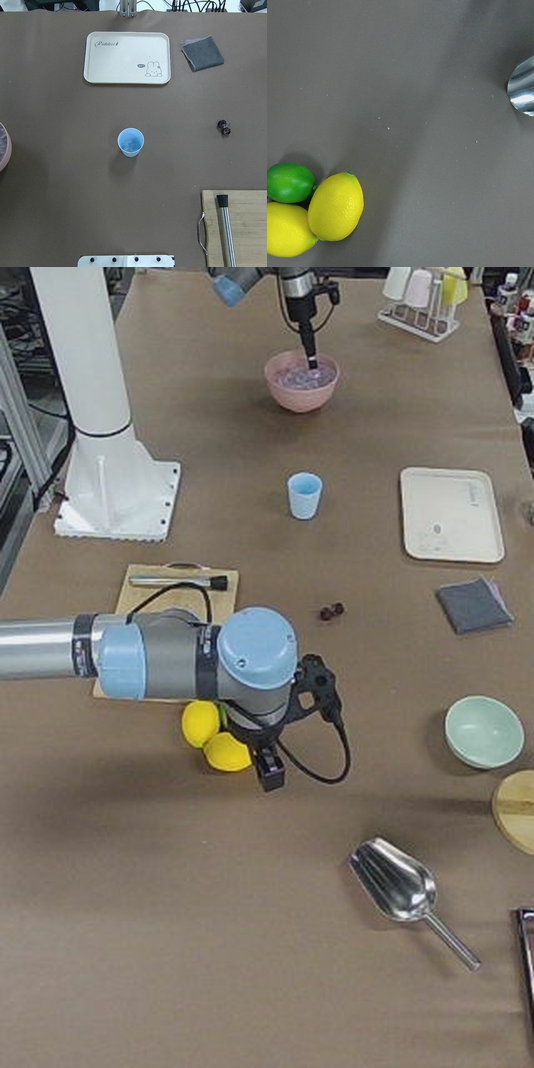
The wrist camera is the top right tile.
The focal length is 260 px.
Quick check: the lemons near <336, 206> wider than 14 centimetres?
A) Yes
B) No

B

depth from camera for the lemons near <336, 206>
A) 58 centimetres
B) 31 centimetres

B

